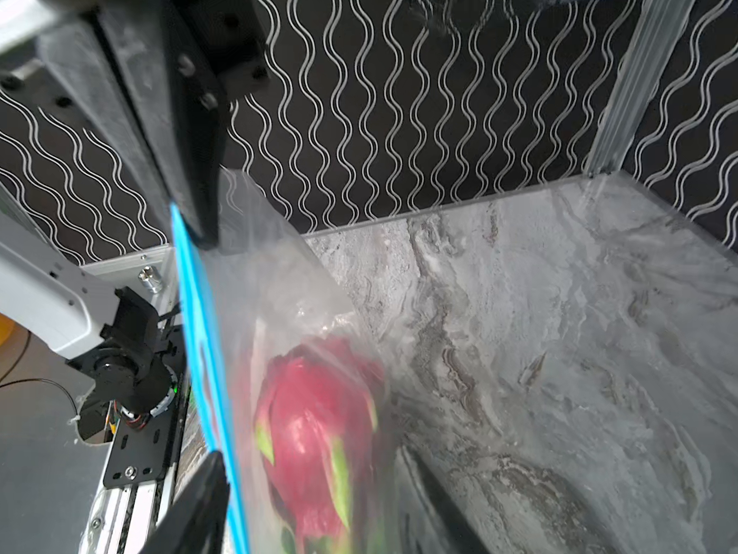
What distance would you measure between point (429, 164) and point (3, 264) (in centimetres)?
59.7

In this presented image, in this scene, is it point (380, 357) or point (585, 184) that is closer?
point (380, 357)

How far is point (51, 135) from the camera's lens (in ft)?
1.462

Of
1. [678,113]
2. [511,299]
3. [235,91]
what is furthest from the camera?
[678,113]

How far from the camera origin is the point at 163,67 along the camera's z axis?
0.345ft

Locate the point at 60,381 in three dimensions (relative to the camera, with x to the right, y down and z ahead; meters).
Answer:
(-0.431, 0.137, 0.434)

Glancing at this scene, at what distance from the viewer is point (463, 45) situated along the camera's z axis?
536 mm

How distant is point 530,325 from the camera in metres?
0.477

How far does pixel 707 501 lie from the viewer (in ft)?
1.171

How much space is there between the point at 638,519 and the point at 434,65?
54.1 centimetres

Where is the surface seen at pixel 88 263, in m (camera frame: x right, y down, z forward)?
(-0.533, -0.024, 0.594)

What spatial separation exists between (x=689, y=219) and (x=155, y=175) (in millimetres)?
741

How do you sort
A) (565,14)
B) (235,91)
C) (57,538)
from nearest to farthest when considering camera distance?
(235,91) < (57,538) < (565,14)

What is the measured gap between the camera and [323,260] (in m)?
0.571

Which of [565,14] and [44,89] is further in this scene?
[565,14]

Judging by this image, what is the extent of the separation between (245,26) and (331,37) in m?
0.390

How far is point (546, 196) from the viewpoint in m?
0.641

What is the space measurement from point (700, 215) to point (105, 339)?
0.793m

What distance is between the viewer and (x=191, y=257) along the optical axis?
112 mm

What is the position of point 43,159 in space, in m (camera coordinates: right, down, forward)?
(-0.494, -0.166, 0.462)

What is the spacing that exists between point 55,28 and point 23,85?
0.030m

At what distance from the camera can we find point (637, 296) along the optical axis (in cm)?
49.9
